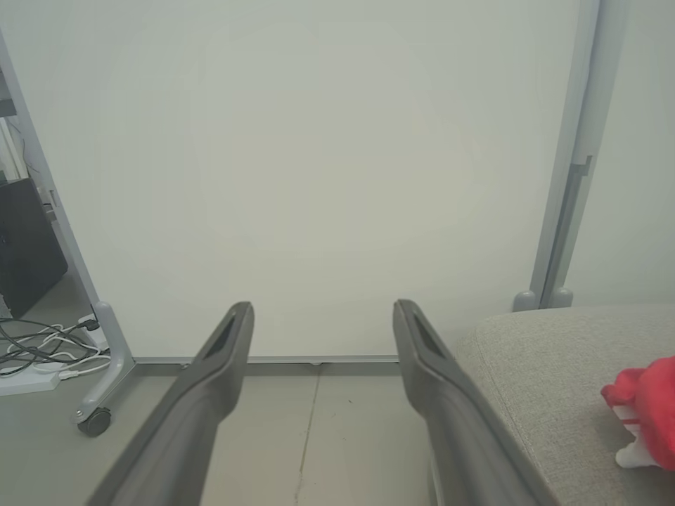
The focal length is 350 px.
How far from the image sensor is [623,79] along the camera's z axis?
0.587m

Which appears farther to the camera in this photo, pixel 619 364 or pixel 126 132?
pixel 126 132

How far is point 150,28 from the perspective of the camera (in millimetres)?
571

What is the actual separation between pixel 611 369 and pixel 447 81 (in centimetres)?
48.1

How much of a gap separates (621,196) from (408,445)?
2.032ft

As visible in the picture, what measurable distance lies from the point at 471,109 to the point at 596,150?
235 millimetres

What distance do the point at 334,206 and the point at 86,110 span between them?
48.7 cm

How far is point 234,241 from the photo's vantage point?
0.709 m

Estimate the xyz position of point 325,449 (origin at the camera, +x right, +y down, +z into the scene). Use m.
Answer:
(-0.023, 0.396, 0.663)

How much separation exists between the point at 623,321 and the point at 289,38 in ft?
2.017

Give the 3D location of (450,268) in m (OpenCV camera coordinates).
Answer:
(0.231, 0.034, 0.721)

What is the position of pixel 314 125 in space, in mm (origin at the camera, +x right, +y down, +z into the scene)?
(-41, -223, 624)

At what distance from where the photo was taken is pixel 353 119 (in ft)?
2.033

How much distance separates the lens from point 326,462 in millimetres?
636

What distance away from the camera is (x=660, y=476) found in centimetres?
22.6

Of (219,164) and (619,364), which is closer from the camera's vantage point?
(619,364)

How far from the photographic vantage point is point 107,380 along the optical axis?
0.764m

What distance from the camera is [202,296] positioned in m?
0.763

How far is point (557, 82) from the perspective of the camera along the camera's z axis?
23.30 inches

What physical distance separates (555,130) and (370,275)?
1.352ft

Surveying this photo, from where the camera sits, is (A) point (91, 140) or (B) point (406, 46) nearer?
(B) point (406, 46)
